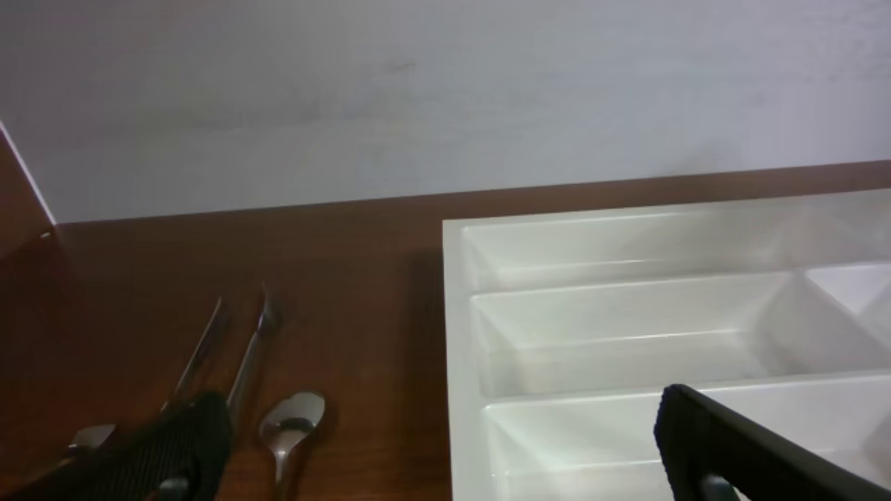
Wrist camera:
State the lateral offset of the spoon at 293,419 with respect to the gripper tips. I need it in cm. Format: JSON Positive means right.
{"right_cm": -10.4}
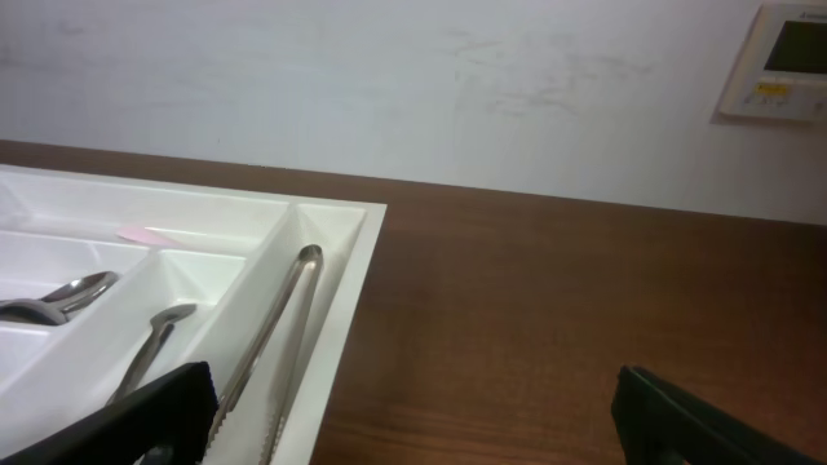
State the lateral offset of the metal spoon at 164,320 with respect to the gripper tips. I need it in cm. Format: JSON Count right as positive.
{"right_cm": -20.0}
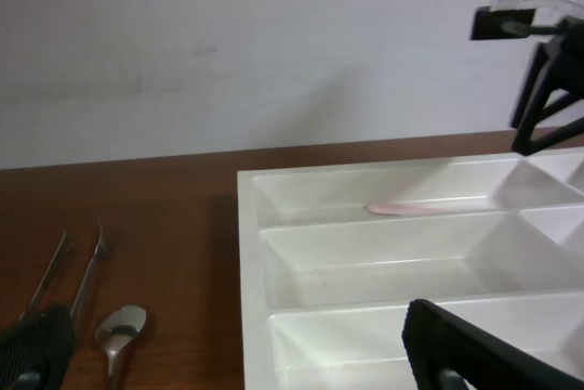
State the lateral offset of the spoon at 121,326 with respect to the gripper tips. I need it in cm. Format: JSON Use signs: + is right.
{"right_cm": -10.4}
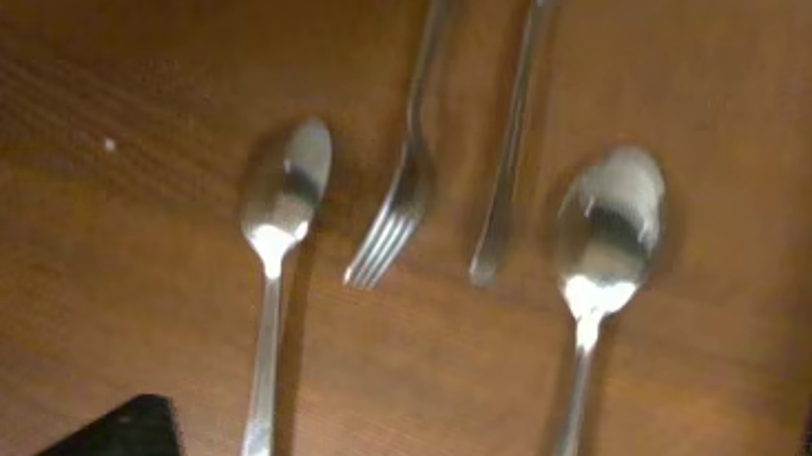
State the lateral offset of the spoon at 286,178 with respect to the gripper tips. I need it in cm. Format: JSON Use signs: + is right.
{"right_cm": -9.5}
